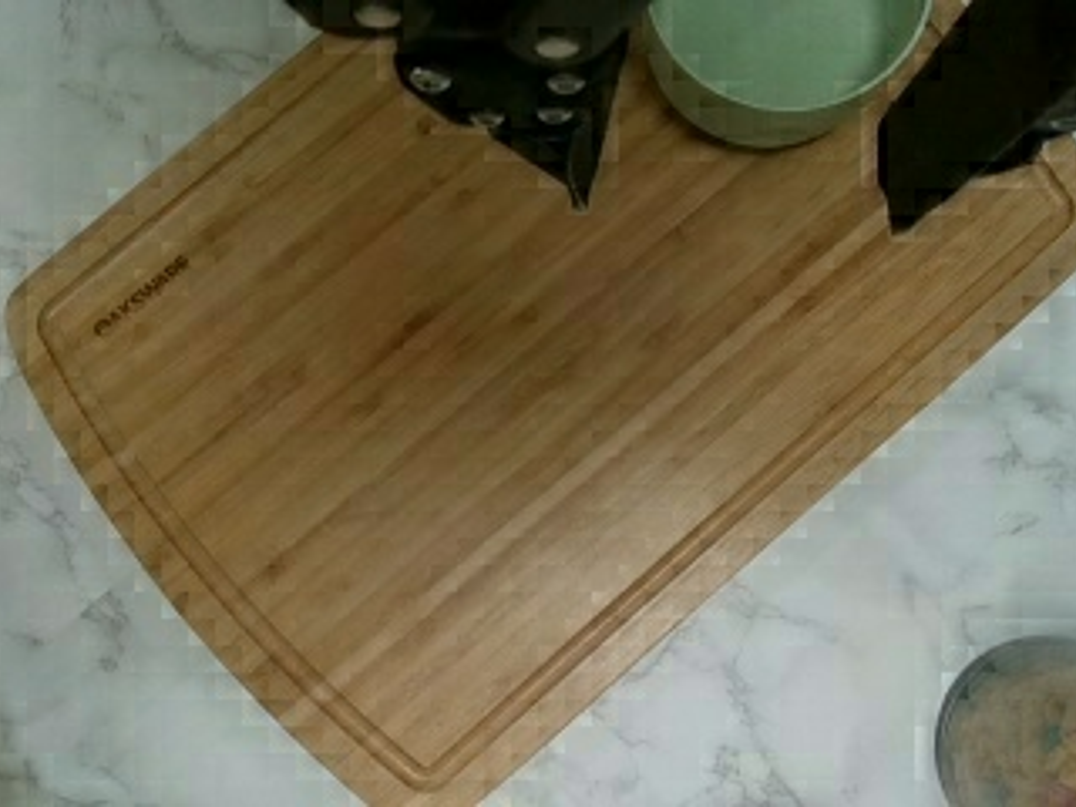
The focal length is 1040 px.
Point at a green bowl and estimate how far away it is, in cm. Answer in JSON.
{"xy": [768, 65], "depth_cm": 44.8}
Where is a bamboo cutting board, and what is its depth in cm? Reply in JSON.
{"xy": [452, 411], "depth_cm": 44.4}
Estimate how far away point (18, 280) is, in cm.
46.7
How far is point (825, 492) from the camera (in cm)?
44.1
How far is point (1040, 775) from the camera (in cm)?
34.3
